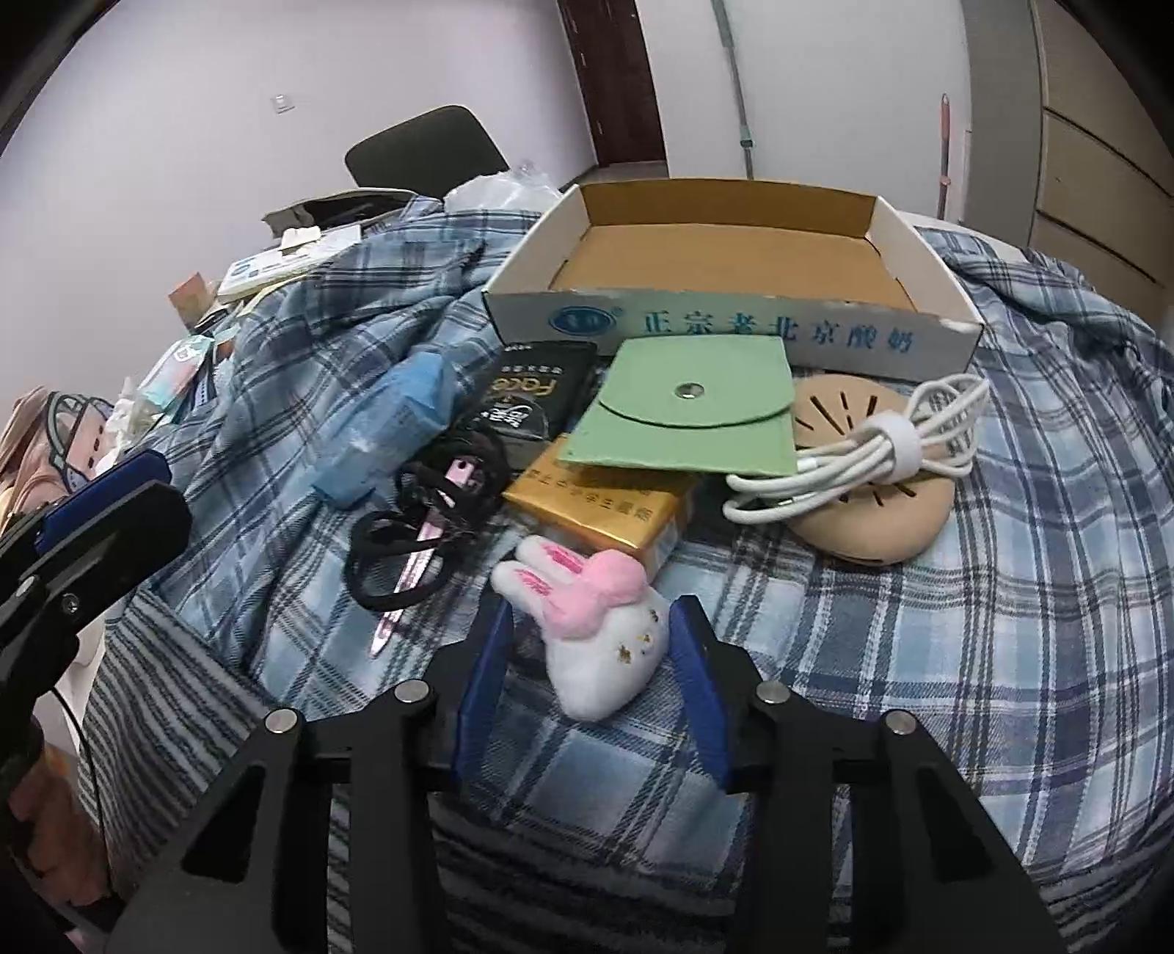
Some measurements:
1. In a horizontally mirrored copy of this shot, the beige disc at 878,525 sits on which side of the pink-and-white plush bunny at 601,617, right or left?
left
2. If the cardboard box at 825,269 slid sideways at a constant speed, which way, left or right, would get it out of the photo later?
left
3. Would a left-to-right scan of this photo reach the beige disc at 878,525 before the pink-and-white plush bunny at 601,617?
no
